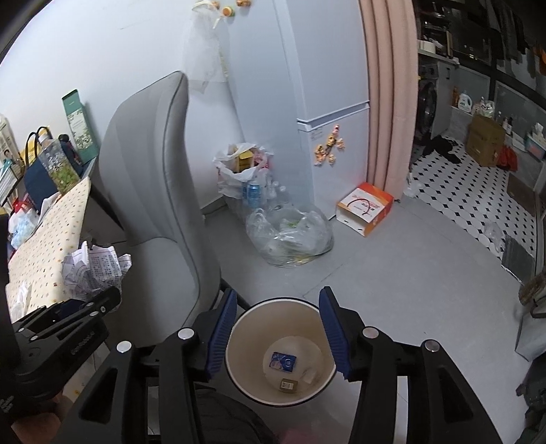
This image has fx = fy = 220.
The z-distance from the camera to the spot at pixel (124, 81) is 670 millimetres.
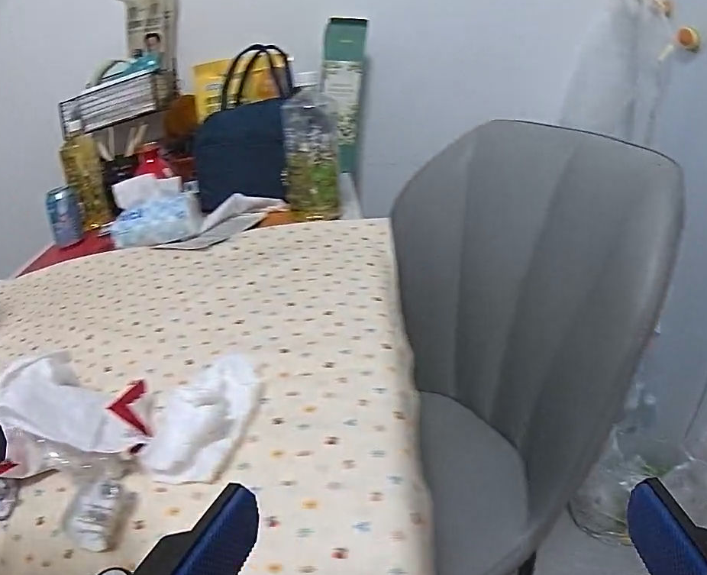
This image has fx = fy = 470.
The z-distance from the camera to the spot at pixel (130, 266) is 631 millimetres.
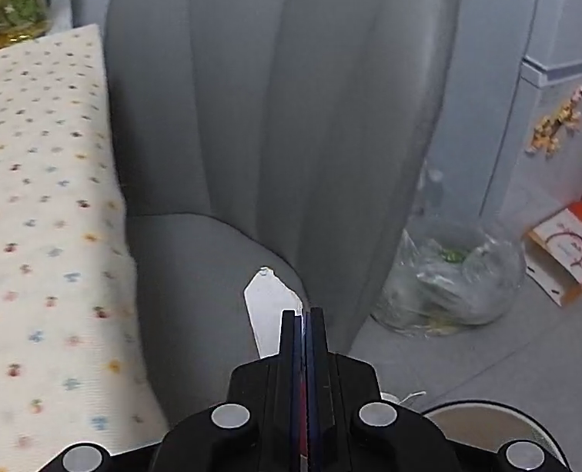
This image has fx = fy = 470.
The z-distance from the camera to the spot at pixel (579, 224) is 1125 millimetres.
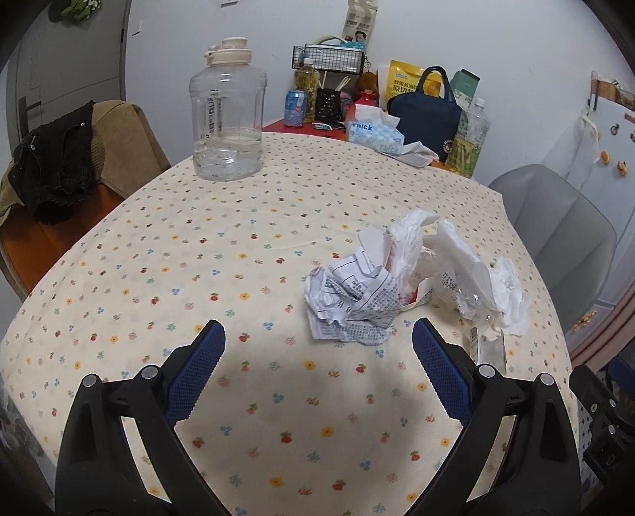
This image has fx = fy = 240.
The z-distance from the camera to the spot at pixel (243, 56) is 251 millimetres.
